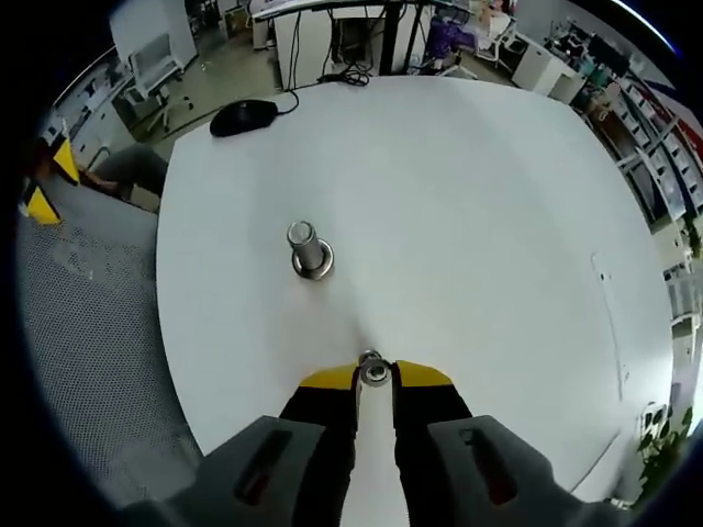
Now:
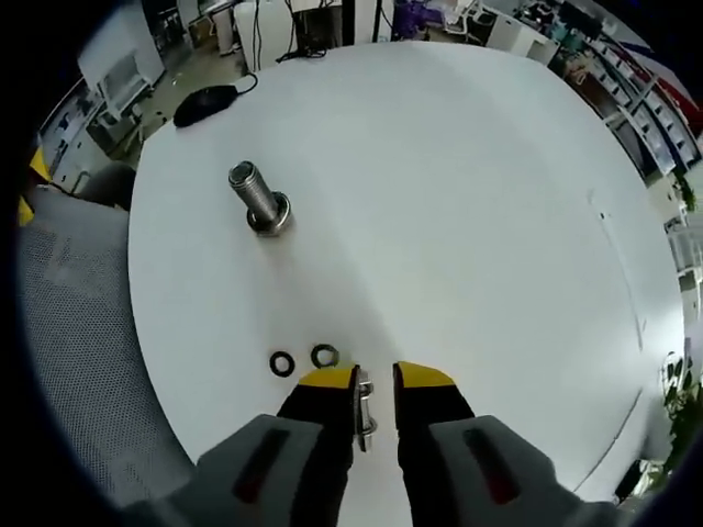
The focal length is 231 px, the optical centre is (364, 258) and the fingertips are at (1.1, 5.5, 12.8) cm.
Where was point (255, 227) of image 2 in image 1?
[298, 270]
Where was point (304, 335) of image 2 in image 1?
[327, 360]
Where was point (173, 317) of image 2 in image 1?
[201, 330]
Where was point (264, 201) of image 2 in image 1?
[314, 254]
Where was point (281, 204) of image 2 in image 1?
[326, 254]
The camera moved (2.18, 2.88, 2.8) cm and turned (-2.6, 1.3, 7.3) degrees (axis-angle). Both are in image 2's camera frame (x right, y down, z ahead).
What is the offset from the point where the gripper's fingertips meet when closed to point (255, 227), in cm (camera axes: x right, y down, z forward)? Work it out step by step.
In image 1: (298, 270)
Lens distortion: too large to triangulate
Depth ~ 16.2 cm
Right of the camera ~ -8.3 cm
Down from the camera ~ -2.4 cm
Offset = (right, down, depth) - fingertips = (-8.3, -2.4, 16.2) - (1.1, 5.5, 12.8) = (-9.4, -7.9, 3.4) cm
Would the fingertips close on that exact spot? no
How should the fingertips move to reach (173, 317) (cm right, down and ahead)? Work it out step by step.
In image 1: (201, 330)
Lens distortion: too large to triangulate
Depth ~ 15.5 cm
Right of the camera ~ -17.9 cm
Down from the camera ~ 5.5 cm
Offset = (right, down, depth) - fingertips = (-17.9, 5.5, 15.5) - (1.1, 5.5, 12.8) = (-19.0, 0.0, 2.7) cm
Would the fingertips close on that exact spot? no
